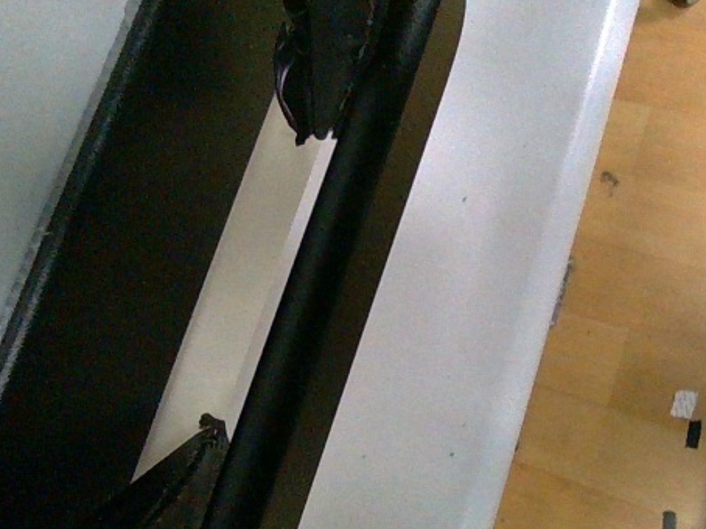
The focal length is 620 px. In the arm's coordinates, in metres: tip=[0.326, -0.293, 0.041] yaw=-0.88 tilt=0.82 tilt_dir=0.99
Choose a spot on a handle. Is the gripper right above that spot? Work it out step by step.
Handle: pixel (322, 287)
Going straight down, the gripper lands at: (586, 460)
Gap right in the image ~ -0.013 m
Gap up in the image ~ 0.017 m
Image right, in the arm's axes = (cos(yaw), sin(yaw)) = (cos(-0.88), sin(-0.88)) = (0.637, -0.771)
Image up, in the arm's axes = (-sin(yaw), cos(yaw)) = (0.771, 0.637)
Move = gap right * image right + gap up * image up = -0.013 * (0.637, -0.771) + 0.017 * (0.771, 0.637) = (0.005, 0.021) m
Target = tip + move = (0.326, -0.293) + (0.005, 0.021) = (0.331, -0.272) m
Distance to move = sqrt(0.005**2 + 0.021**2) = 0.022 m
Lined up (within 0.02 m)? 0.022 >= 0.02, so no
